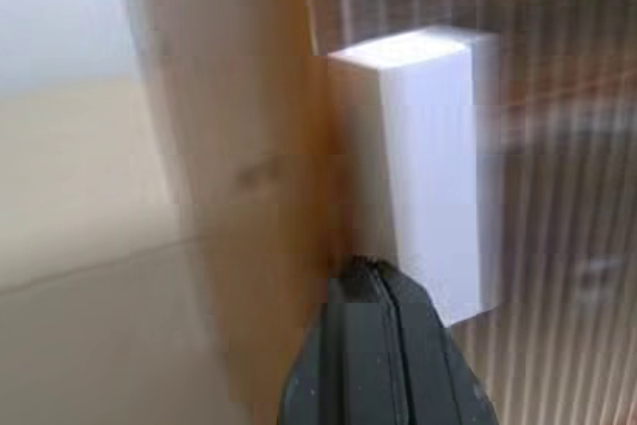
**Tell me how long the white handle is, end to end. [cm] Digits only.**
5.3

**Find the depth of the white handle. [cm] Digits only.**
9.7

